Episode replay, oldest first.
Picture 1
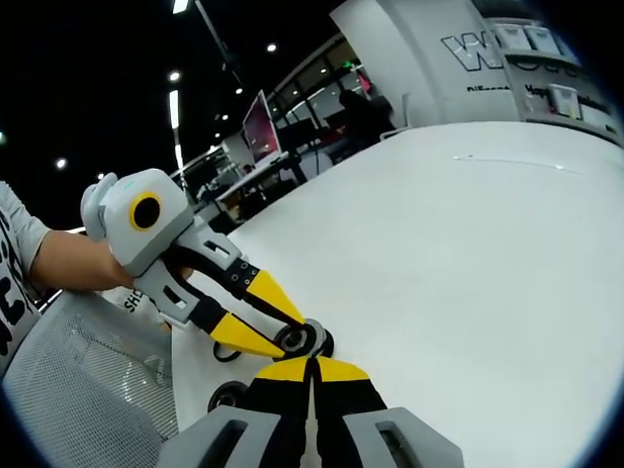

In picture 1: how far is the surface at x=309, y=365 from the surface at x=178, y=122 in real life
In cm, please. 388
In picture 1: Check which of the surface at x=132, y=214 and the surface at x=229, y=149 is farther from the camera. surface at x=229, y=149
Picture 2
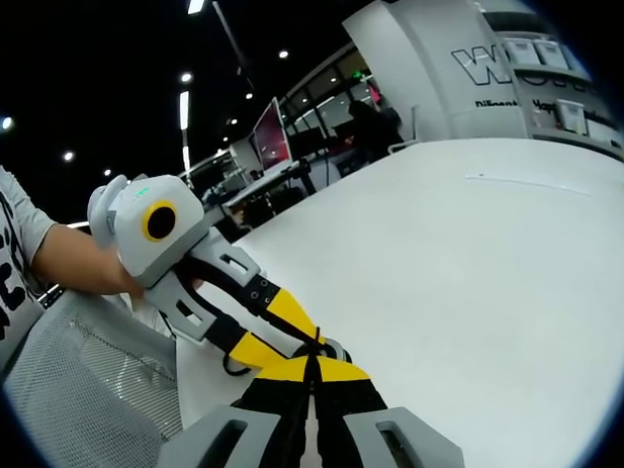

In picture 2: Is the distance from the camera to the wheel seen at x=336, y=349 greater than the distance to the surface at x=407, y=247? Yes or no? no
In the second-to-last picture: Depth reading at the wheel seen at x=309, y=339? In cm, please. 13
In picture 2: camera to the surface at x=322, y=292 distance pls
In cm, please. 22
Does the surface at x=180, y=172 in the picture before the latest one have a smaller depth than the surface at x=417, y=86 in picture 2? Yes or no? no
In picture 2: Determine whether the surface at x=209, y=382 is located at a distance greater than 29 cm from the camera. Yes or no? no
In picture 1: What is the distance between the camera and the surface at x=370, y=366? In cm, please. 11
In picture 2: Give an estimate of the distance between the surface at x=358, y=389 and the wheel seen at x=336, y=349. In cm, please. 6
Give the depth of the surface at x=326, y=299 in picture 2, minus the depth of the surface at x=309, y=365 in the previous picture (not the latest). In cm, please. 12
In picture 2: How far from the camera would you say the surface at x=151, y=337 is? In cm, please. 22
